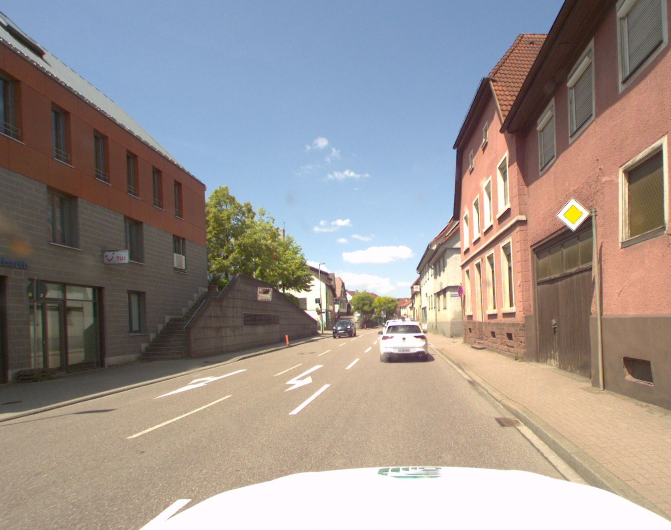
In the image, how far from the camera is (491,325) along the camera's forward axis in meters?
13.9

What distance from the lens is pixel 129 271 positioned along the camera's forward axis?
17950 mm

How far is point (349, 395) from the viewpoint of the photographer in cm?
777

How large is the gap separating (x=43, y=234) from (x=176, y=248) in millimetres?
8250

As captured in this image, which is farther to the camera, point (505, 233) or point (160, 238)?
point (160, 238)

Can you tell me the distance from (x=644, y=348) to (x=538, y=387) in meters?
2.33

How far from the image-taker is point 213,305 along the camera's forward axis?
66.1 feet

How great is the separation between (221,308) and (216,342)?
174 cm

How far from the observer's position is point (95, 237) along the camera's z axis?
53.9ft

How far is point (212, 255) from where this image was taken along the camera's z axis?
2991 cm

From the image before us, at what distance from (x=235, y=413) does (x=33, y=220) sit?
1091 cm

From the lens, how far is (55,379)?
43.2 feet

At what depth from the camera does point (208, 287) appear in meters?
26.1

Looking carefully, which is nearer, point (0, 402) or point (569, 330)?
point (569, 330)

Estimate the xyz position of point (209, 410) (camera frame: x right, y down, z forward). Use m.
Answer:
(-2.15, 2.55, 7.14)

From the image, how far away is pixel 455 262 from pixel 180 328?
52.5ft

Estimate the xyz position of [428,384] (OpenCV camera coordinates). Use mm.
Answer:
(2144, 2699, 8524)

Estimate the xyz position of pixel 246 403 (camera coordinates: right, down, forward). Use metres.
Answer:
(-1.60, 2.56, 7.47)

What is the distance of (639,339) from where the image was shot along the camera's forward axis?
4891 millimetres

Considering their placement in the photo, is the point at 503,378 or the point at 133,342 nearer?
the point at 503,378

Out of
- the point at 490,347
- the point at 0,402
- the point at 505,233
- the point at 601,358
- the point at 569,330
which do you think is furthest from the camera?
the point at 490,347

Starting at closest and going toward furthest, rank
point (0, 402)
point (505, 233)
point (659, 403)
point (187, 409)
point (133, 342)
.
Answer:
point (659, 403)
point (187, 409)
point (0, 402)
point (505, 233)
point (133, 342)

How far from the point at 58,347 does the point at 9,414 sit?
21.4ft
